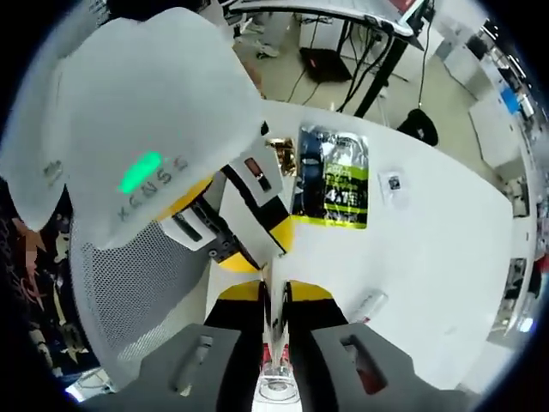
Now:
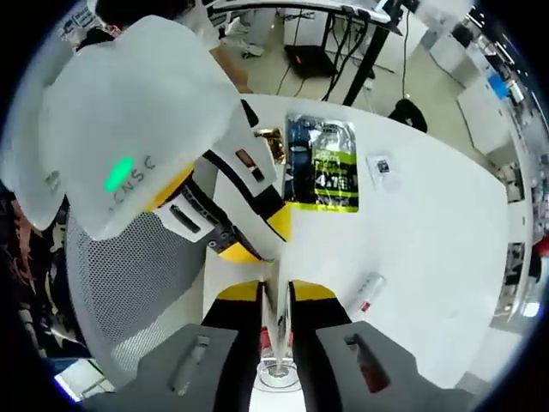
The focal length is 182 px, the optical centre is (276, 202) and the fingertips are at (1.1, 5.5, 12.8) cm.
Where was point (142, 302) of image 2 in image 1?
[143, 305]
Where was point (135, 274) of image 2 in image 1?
[137, 278]
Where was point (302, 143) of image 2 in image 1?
[314, 156]
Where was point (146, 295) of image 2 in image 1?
[147, 298]
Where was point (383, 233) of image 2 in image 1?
[389, 250]
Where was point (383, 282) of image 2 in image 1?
[385, 299]
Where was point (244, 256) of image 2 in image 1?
[243, 266]
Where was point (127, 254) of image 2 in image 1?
[130, 260]
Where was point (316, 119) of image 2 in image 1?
[329, 131]
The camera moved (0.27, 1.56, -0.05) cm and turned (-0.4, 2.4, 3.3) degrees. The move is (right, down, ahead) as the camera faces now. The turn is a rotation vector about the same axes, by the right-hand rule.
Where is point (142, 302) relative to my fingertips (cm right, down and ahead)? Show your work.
In image 1: (143, 305)
Lens distortion: too large to triangulate
Depth by eye ~ 17.9 cm
Right of the camera ~ -19.3 cm
Down from the camera ~ 14.4 cm
From the fingertips = (right, down, depth) - fingertips = (-19.3, 14.4, 17.9) - (1.1, 5.5, 12.8) = (-20.4, 8.9, 5.1) cm
Between the fingers? no
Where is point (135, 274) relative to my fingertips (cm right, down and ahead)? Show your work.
In image 1: (137, 278)
Lens distortion: too large to triangulate
Depth by eye ~ 17.1 cm
Right of the camera ~ -18.6 cm
Down from the camera ~ 9.4 cm
From the fingertips = (right, down, depth) - fingertips = (-18.6, 9.4, 17.1) - (1.1, 5.5, 12.8) = (-19.7, 3.9, 4.3) cm
Between the fingers? no
